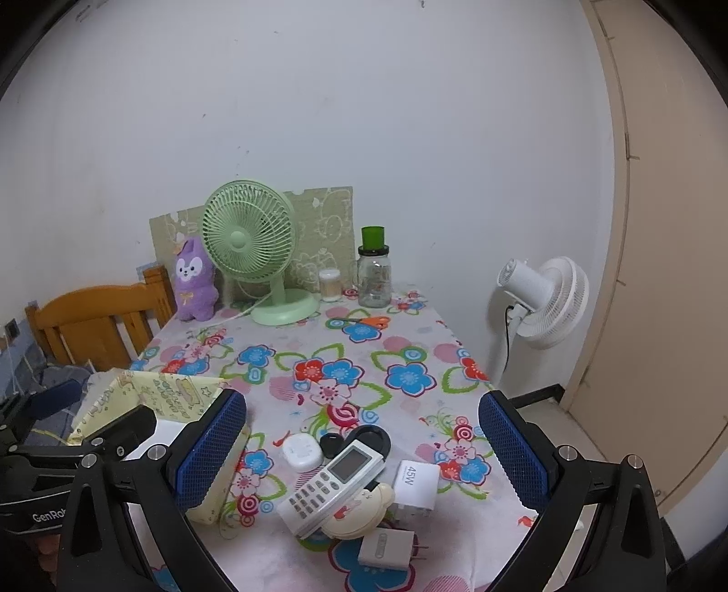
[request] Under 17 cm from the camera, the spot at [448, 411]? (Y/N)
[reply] N.
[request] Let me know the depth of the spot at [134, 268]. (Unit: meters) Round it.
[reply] Roughly 0.66 m.
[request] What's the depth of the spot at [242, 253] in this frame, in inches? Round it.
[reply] Roughly 20 in.
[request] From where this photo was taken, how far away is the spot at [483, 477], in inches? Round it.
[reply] Roughly 10 in.
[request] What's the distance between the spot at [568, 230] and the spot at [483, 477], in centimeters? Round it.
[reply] Roughly 95 cm.
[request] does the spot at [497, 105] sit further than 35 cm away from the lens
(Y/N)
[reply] Y.
